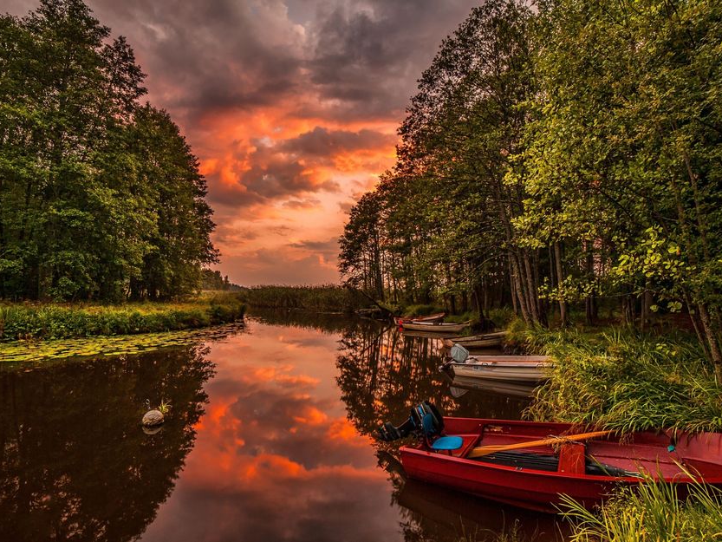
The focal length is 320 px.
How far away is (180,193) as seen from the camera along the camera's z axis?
29.8m

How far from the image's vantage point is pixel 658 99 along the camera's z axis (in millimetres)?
5149

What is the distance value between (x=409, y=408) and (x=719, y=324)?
777cm

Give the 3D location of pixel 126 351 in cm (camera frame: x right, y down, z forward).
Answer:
(-1049, 366, 1563)

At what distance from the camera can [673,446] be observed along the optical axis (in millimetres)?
4784

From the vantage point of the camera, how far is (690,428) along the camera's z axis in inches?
187

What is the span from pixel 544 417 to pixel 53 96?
29.5m

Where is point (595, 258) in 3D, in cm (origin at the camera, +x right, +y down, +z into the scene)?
(1297, -66, 1651)

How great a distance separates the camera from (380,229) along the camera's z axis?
130 feet

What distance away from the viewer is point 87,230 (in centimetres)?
2117

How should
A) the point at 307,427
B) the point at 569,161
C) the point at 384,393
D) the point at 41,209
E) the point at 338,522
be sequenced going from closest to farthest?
the point at 338,522 → the point at 569,161 → the point at 307,427 → the point at 384,393 → the point at 41,209

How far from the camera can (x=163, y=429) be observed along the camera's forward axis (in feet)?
27.4

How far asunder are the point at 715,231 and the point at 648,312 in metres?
7.02

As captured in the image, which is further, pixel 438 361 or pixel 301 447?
pixel 438 361

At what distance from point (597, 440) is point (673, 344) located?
13.2ft

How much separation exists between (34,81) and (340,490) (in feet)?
90.2

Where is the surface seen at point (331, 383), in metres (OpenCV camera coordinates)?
(-1.07, 4.51, 13.00)

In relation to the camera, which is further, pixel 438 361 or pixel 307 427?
pixel 438 361

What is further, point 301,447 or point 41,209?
point 41,209

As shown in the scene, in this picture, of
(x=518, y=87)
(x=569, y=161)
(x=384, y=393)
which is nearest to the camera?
(x=569, y=161)

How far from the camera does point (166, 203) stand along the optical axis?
29.9 metres

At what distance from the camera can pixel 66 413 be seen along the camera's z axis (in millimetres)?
9038

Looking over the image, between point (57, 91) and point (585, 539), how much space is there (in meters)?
30.5
